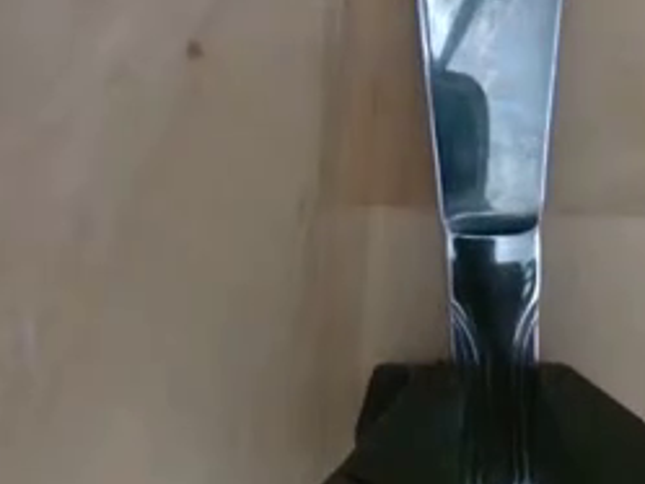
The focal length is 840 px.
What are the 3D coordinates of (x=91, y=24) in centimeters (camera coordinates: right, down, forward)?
(-2.0, -2.0, 7.9)

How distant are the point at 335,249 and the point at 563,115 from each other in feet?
0.09

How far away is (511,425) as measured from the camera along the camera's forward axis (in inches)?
3.40

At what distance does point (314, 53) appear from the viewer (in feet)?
0.26

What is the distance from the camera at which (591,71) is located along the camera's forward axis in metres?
0.08

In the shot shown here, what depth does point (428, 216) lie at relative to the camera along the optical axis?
0.08m

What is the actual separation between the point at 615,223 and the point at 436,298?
0.066ft

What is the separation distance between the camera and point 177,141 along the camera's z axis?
80mm

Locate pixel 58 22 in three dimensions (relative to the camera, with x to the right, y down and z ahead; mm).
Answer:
(-23, -20, 79)

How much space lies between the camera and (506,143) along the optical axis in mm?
83

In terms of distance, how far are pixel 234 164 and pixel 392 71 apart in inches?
0.69

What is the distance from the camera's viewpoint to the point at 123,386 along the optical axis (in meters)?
0.08

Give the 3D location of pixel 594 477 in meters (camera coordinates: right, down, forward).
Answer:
(0.024, 0.021, 0.072)

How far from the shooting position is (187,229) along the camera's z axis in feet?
0.27

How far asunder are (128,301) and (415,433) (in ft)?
0.10

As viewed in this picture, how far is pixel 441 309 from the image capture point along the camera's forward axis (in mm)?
85

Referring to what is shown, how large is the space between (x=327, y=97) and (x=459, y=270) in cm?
2.2
